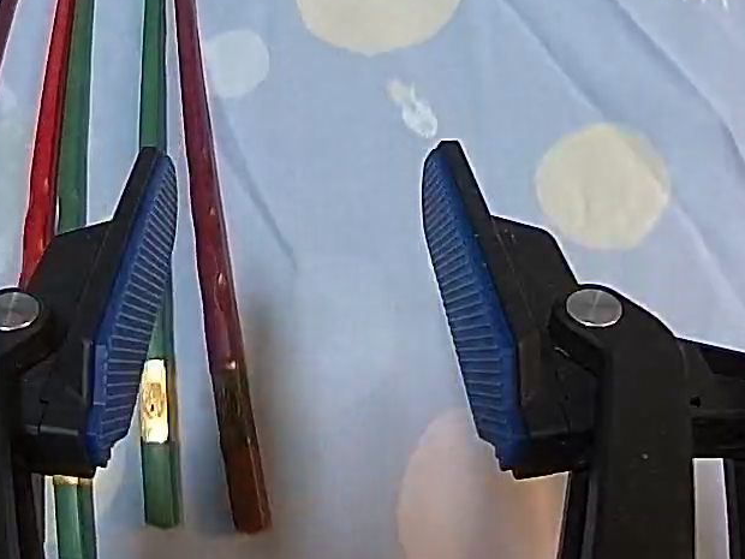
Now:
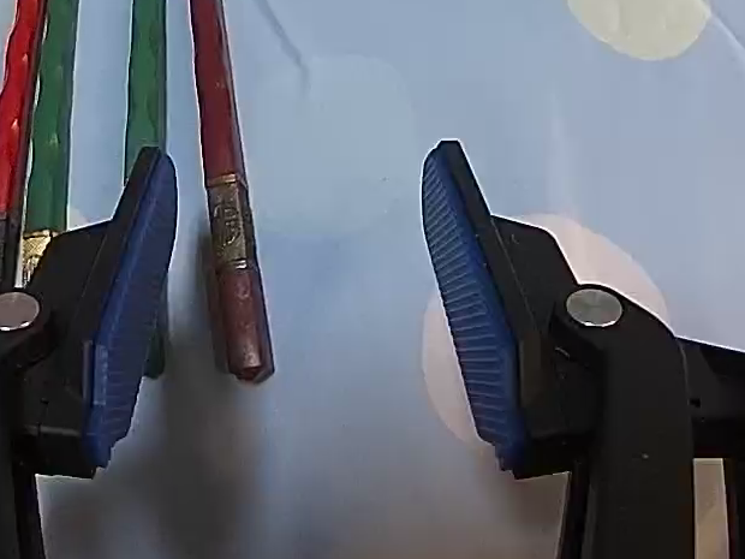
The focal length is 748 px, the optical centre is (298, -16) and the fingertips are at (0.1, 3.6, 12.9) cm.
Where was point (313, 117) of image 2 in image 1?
[304, 312]
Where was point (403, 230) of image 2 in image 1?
[383, 407]
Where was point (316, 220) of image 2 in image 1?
[306, 403]
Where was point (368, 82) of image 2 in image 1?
[353, 279]
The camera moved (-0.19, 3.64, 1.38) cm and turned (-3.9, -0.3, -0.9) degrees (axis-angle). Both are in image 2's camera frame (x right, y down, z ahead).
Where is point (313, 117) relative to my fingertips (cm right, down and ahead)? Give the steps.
In image 1: (304, 312)
Lens distortion: too large to triangulate
Depth ≈ 15.3 cm
Right of the camera = (x - centre x) · depth / focal length = (313 - 298) · 15.3 / 748 = 0.3 cm
Down from the camera = (y - centre y) · depth / focal length = (117 - (-16)) · 15.3 / 748 = 2.7 cm
Offset = (right, down, depth) - fingertips = (0.3, 2.7, 15.3) - (0.1, 3.6, 12.9) = (0.2, -0.9, 2.4) cm
Would the fingertips close on that exact spot? no
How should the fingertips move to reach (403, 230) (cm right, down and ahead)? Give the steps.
In image 1: (383, 407)
Lens distortion: too large to triangulate
Depth ≈ 13.4 cm
Right of the camera ≈ 2.0 cm
Down from the camera ≈ 4.6 cm
Offset = (right, down, depth) - fingertips = (2.0, 4.6, 13.4) - (0.1, 3.6, 12.9) = (1.9, 1.0, 0.5) cm
Would the fingertips close on that exact spot? maybe
